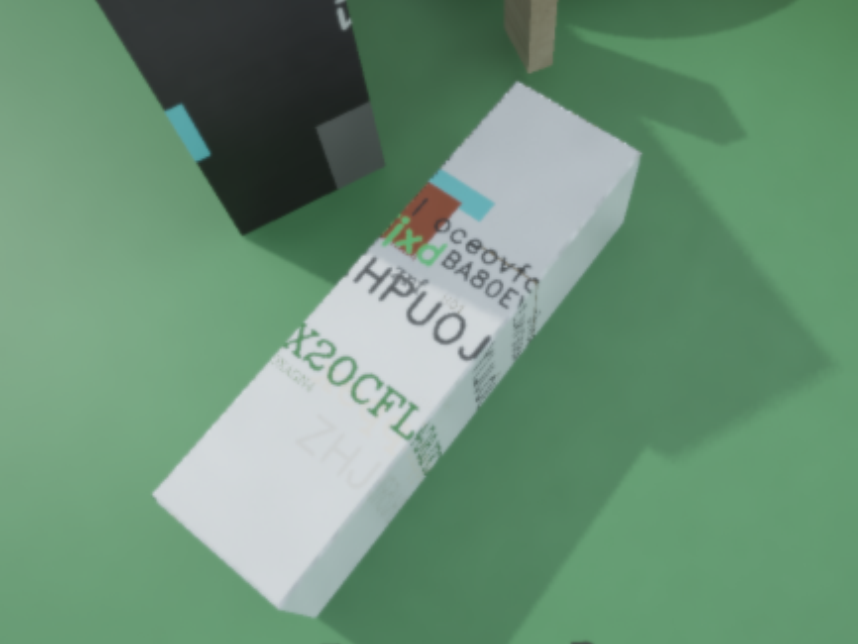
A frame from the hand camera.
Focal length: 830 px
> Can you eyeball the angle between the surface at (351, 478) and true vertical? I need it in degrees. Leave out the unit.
90
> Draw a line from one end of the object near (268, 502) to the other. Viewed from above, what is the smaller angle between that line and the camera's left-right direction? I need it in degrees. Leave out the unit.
52
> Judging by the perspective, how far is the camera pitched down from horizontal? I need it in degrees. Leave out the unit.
67
